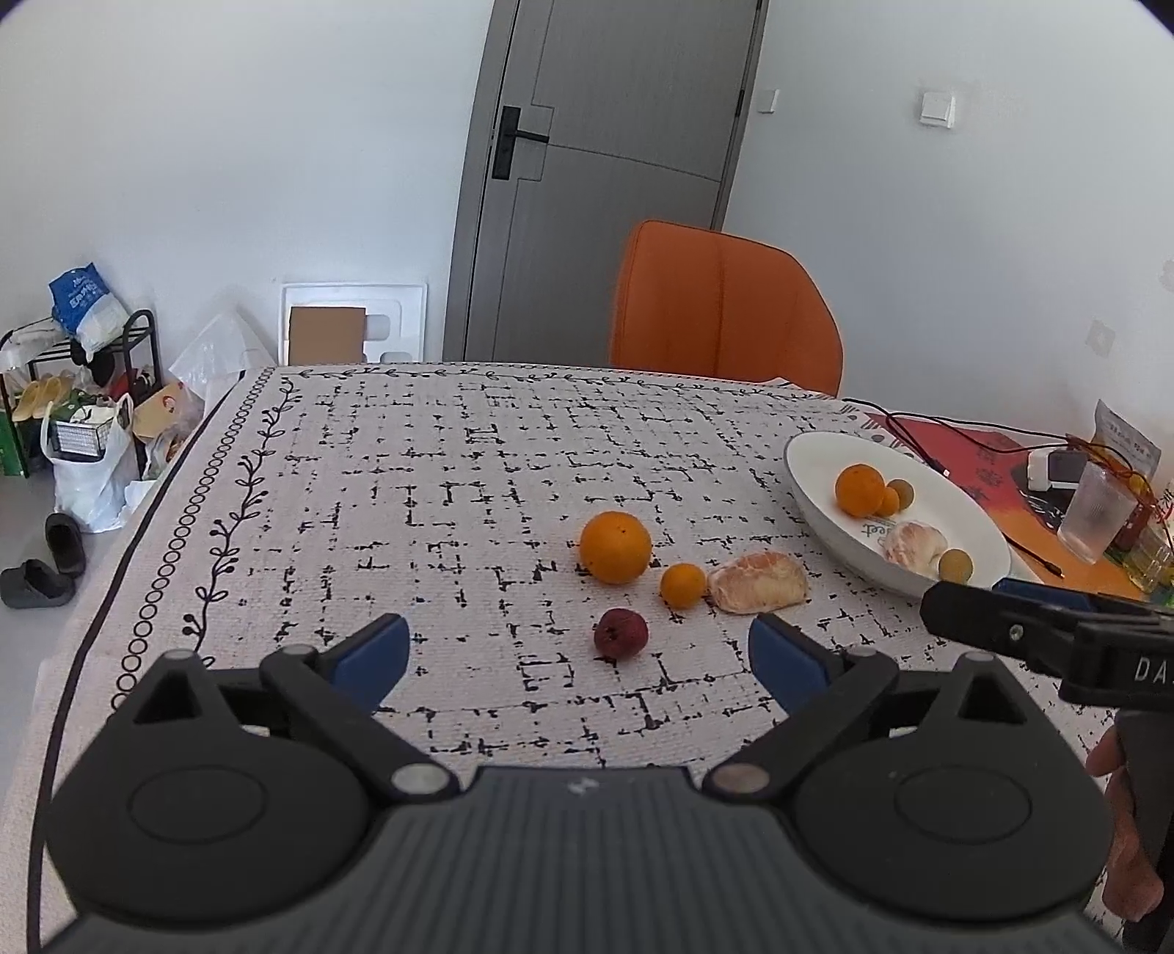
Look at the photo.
(1) In image coordinates where x increases rightward, what sign, negative or positive, does the horizontal displacement from the dark red fruit at (621, 634) to the brown round fruit at (955, 564) have?
Solution: positive
(2) From the camera's view, does putting your hand on the left side of the dark red fruit at (621, 634) and pushing move the dark red fruit at (621, 634) toward the brown round fruit at (955, 564)?
Solution: yes
